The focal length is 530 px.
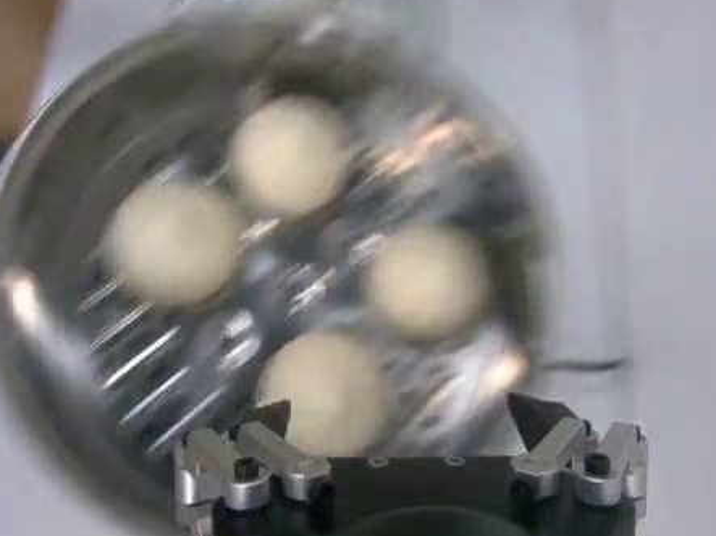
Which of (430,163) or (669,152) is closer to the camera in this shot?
(430,163)

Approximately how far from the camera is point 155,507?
0.859ft

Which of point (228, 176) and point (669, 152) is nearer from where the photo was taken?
point (228, 176)

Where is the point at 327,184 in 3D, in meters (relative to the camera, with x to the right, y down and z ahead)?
(-0.019, -0.053, 0.347)

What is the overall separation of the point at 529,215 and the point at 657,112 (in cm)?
44.9

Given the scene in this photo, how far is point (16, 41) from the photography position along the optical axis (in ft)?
4.49

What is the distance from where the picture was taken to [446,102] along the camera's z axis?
337mm

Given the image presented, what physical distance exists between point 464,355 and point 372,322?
63mm

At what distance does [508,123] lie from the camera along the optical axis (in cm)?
60.0

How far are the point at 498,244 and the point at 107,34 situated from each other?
1.557ft

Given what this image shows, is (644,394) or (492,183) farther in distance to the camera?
(644,394)

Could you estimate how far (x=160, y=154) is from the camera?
366mm

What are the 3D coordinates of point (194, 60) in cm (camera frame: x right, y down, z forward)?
(-9.9, -12.6, 33.0)

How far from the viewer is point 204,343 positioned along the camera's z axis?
0.33 metres

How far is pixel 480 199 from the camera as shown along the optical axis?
0.34 metres

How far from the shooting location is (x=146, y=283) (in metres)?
0.31

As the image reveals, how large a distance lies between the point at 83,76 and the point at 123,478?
8.42 inches
